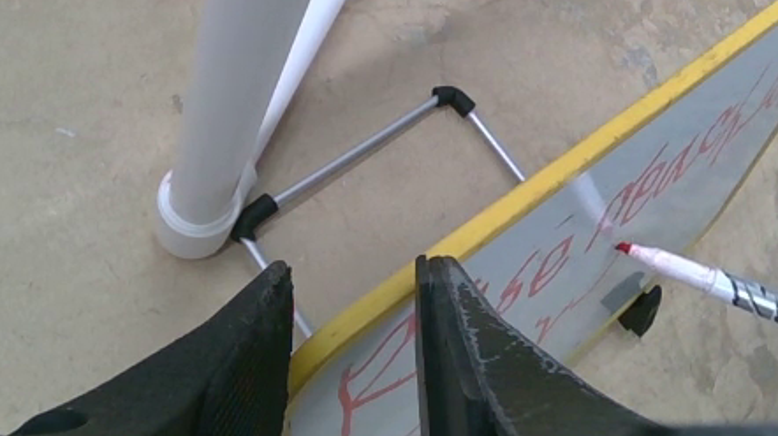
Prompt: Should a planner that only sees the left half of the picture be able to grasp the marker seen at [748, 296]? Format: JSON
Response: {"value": "no"}

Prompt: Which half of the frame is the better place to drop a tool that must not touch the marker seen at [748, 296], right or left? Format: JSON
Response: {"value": "left"}

